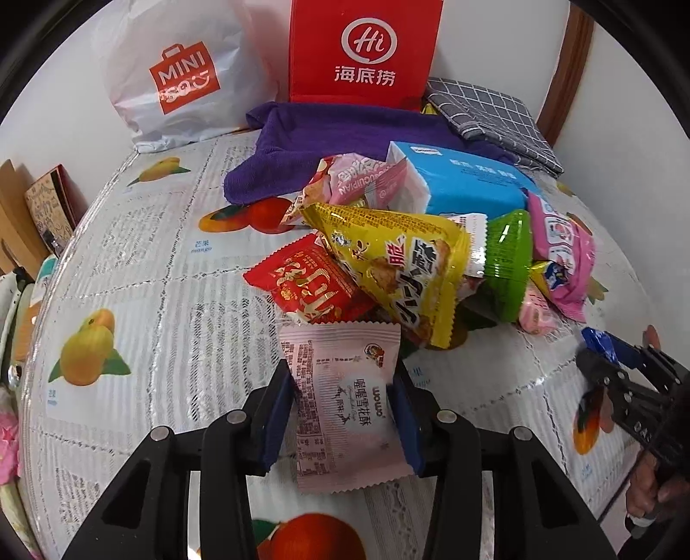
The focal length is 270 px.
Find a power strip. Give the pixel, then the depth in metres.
This photo doesn't show any power strip.
How far into the scene is the pale pink packet seen at (341, 401), counting from the camera? [metres]
Approximately 0.103 m
Work out how far the surface at (286, 306) is from the surface at (255, 110). [metres]
Approximately 0.334 m
